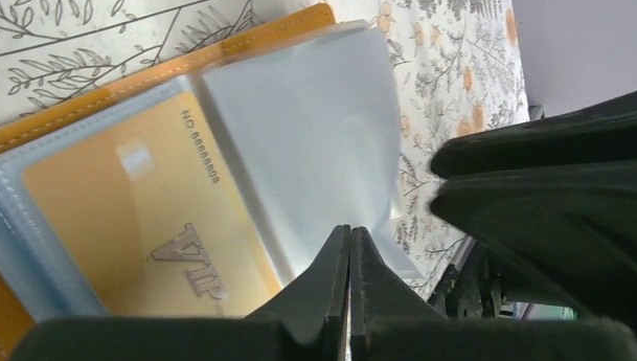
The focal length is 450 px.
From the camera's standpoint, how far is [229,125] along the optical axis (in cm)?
14.6

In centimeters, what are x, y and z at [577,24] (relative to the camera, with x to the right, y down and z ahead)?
(31.4, -18.9, 51.3)

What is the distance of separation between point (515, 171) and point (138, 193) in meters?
0.105

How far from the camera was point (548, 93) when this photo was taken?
1.867 ft

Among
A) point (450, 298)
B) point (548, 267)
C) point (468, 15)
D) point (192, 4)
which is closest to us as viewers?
point (548, 267)

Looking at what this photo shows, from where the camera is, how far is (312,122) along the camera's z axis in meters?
0.136

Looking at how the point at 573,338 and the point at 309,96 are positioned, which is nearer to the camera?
the point at 573,338

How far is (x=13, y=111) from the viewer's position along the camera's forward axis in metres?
0.116

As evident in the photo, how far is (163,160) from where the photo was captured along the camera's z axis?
0.133m

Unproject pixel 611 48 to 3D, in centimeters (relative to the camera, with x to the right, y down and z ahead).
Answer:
(35.2, -15.9, 50.7)

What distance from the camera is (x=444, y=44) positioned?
333 mm

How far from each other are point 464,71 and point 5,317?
345 millimetres

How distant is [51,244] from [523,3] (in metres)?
0.577

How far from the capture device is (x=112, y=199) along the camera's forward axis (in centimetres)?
12.1

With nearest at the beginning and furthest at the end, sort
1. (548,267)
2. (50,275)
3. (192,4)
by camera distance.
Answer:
(50,275) < (548,267) < (192,4)

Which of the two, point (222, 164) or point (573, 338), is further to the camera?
point (222, 164)

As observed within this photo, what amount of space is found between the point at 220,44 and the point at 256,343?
0.446 feet

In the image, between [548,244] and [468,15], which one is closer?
[548,244]

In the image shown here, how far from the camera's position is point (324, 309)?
8.0 cm

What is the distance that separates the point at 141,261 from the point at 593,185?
0.120 meters

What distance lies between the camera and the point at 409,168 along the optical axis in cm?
27.9

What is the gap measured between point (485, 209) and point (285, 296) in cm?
6.4

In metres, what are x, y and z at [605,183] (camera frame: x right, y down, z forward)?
(0.072, 0.001, 0.107)
